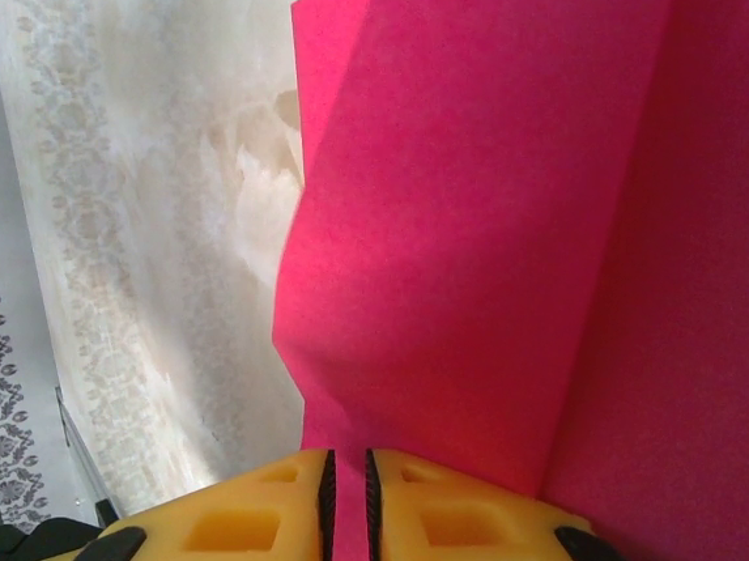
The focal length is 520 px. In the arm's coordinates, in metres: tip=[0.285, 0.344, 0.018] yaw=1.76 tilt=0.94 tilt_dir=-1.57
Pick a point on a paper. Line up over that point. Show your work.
Paper: at (493, 221)
Where the gripper would land: (392, 453)
Error right in the picture ≈ 0.019 m
Error up in the picture ≈ 0.048 m
Picture right, in the arm's axes = (cos(yaw), sin(yaw)) = (cos(1.76), sin(1.76)) = (-0.188, 0.982)
Picture up, in the arm's axes = (-sin(yaw), cos(yaw)) = (-0.982, -0.188)
Move = error right · picture right + error up · picture up = 0.019 · (-0.188, 0.982) + 0.048 · (-0.982, -0.188) = (-0.051, 0.010) m
New position = tip + move = (0.285, 0.344) + (-0.051, 0.010) = (0.234, 0.354) m
Distance to move = √((-0.051)² + 0.010²) = 0.052 m
Lined up to begin with (within 0.02 m)? 0.052 ≥ 0.02, so no
